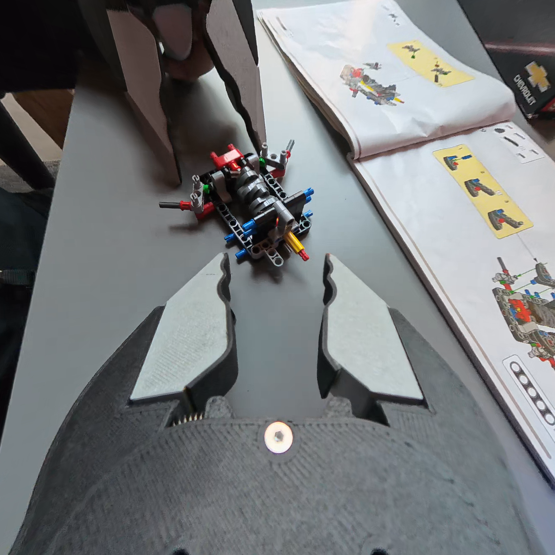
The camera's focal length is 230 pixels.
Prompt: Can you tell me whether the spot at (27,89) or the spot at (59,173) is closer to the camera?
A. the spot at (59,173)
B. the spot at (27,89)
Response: A

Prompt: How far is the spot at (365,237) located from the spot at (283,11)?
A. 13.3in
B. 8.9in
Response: A

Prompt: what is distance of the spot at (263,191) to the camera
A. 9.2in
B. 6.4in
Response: B

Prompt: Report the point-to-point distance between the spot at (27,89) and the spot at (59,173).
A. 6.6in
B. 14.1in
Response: A

